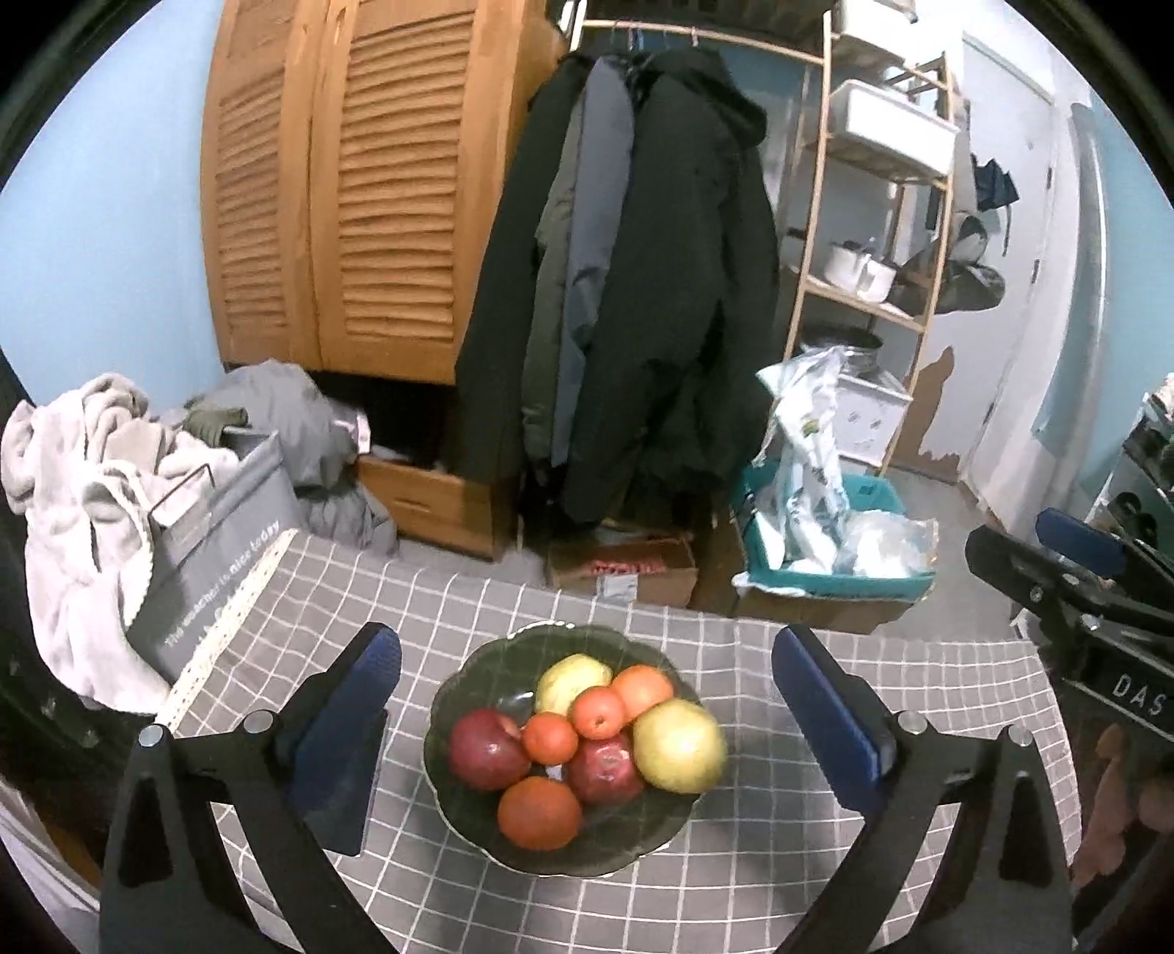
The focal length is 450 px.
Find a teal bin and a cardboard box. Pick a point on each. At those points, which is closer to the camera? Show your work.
Teal bin: at (866, 492), depth: about 78.9 cm
Cardboard box: at (569, 558), depth: about 91.4 cm
Comparison: 78.9 < 91.4
Closer: teal bin
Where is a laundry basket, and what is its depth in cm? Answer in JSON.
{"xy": [213, 544], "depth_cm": 39.2}
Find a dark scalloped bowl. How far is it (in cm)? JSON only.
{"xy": [499, 677], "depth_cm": 42.0}
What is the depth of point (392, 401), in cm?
99.1
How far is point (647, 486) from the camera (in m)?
0.786
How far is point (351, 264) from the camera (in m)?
0.644
